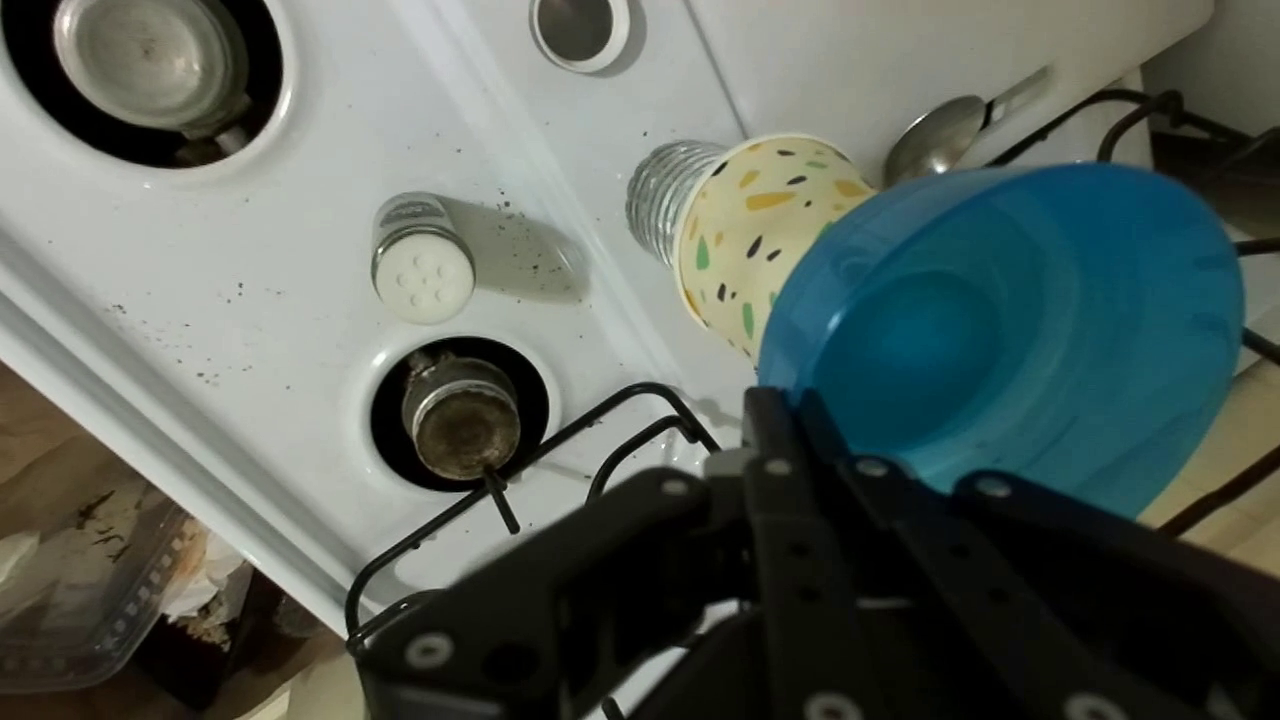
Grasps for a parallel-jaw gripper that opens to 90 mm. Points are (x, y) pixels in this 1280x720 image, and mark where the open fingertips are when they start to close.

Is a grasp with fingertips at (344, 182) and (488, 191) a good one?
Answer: No

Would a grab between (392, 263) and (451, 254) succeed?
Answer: No

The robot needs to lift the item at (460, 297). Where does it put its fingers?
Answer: [[348, 271], [492, 247]]

